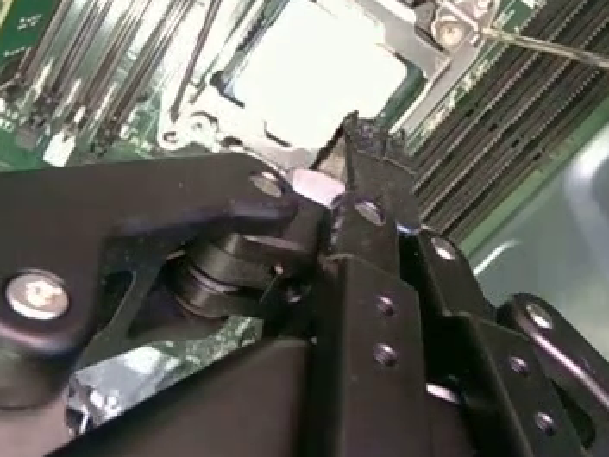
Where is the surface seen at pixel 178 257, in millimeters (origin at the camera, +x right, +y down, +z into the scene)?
(-20, 5, 108)

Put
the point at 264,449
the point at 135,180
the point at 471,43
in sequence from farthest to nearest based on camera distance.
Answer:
1. the point at 471,43
2. the point at 135,180
3. the point at 264,449

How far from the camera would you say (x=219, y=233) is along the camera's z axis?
0.104m

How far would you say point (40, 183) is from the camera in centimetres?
8.5

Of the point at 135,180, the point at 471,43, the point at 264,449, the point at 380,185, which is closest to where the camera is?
the point at 264,449

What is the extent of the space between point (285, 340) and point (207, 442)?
22 millimetres

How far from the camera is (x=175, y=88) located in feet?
0.713

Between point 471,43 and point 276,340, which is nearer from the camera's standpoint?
point 276,340

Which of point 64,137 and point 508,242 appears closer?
point 64,137

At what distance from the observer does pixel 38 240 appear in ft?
0.252

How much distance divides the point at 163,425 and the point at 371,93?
16.0 cm

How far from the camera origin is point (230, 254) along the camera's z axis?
4.25 inches

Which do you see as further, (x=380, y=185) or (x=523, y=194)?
(x=523, y=194)

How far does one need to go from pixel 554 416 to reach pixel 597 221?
147 mm

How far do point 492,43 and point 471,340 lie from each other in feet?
0.458

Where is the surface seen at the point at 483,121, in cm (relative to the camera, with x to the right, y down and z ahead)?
(6.0, -3.6, 22.5)

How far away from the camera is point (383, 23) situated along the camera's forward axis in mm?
200

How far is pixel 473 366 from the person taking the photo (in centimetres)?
9.3

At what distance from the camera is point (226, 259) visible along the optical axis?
10.7cm

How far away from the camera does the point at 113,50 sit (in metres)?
0.209

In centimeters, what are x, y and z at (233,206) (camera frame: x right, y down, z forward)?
(-1.1, -0.3, 10.5)

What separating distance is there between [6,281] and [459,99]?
17.8 cm

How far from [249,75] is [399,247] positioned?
9.8 cm
